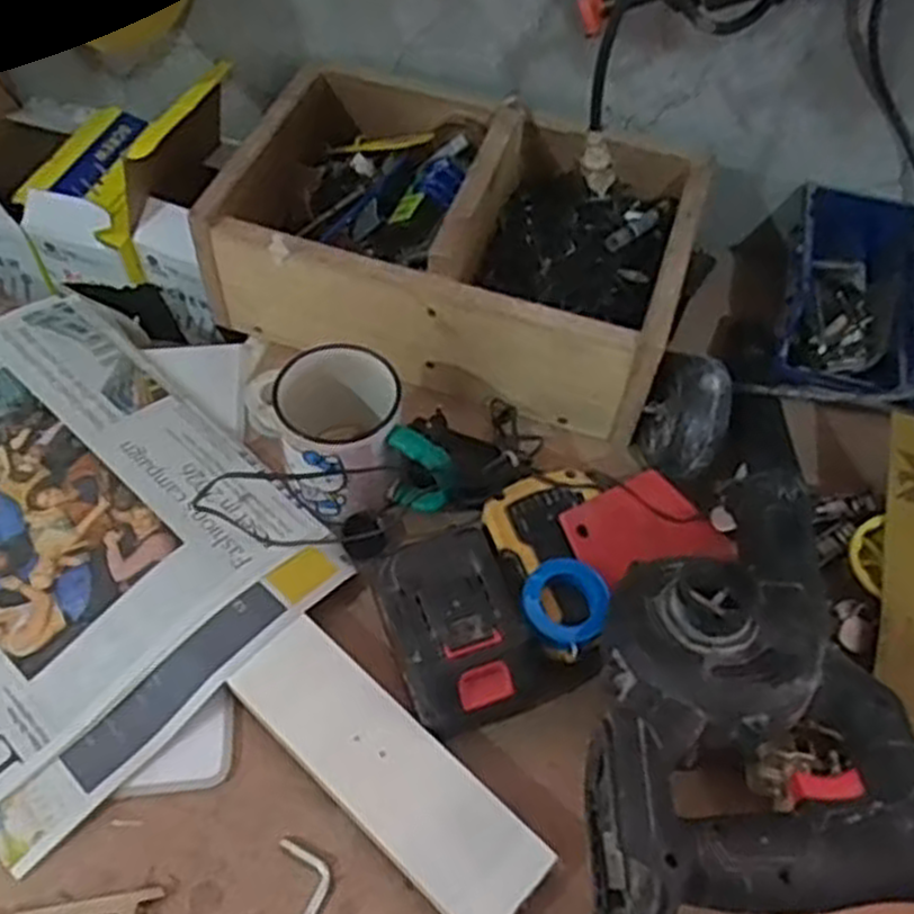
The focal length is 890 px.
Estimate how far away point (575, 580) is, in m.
0.528
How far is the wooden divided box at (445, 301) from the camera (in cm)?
69.2
